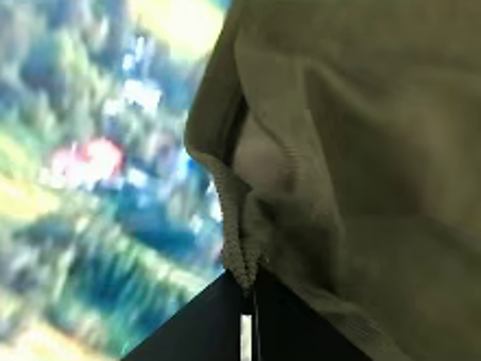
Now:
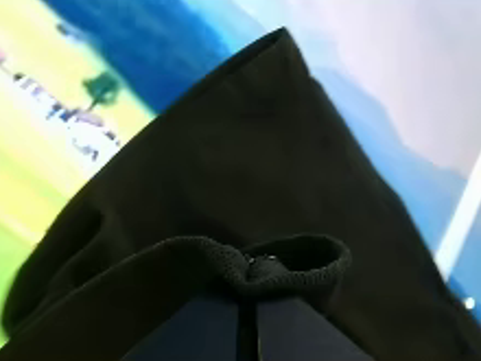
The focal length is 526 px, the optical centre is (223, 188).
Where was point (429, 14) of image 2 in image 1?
out of view
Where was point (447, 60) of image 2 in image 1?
out of view
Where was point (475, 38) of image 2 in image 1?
out of view
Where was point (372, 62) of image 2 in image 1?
out of view
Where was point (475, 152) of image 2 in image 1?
out of view
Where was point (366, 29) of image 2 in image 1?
out of view
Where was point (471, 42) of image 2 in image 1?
out of view
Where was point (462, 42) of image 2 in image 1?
out of view
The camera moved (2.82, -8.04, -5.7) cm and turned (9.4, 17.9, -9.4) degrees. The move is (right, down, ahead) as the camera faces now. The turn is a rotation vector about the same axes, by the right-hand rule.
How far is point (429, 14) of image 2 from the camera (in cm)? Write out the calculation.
In image 1: out of view, so can't triangulate
Depth by eye: about 43.2 cm
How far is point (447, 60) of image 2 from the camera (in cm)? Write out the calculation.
In image 1: out of view, so can't triangulate
Depth by eye: about 43.6 cm
